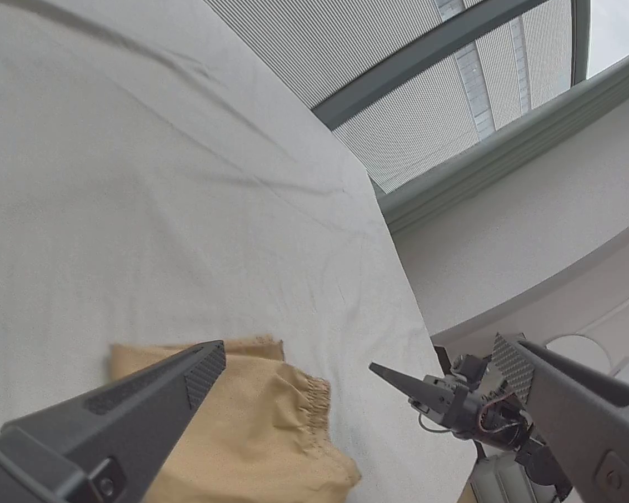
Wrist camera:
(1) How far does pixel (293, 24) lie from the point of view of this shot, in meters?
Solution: 0.913 m
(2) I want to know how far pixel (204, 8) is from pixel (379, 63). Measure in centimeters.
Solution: 82.2 cm
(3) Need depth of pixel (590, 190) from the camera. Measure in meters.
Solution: 1.320 m
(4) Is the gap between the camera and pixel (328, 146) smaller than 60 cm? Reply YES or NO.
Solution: NO
